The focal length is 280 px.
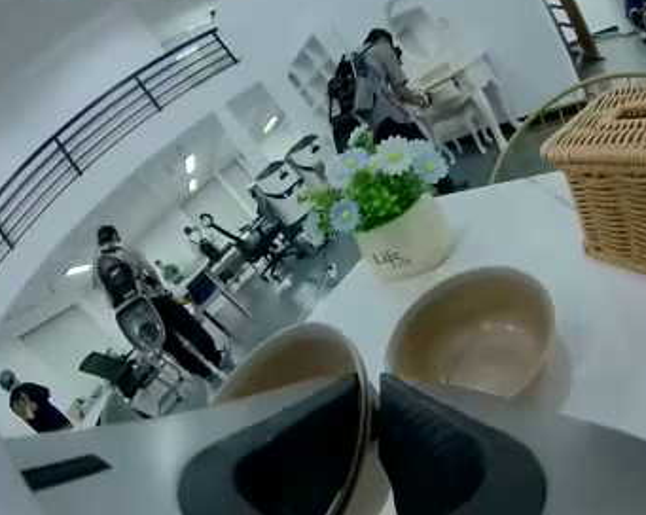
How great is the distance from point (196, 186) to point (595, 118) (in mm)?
4912

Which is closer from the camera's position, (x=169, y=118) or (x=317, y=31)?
(x=317, y=31)

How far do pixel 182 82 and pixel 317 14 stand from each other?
8.408 ft

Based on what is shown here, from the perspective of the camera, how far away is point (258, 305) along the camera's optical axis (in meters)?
3.171

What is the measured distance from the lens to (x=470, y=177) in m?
1.914

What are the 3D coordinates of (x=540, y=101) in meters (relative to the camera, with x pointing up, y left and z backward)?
(1.218, -1.652, -1.624)

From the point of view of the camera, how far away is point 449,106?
2004mm

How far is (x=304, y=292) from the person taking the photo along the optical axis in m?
2.577

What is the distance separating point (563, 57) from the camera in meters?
1.294

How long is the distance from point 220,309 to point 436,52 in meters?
3.768

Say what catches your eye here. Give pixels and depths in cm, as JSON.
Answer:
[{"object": "flower pot", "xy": [393, 224], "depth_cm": 31.7}]

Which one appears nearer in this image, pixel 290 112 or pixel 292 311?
pixel 292 311

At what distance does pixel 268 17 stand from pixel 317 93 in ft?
3.868

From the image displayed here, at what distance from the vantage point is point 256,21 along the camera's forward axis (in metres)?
3.091

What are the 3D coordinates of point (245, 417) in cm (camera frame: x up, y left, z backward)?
(-4.7, 2.4, -8.0)

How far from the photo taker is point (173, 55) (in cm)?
382.1

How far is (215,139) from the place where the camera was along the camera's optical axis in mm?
4397

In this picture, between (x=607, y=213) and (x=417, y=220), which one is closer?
(x=607, y=213)
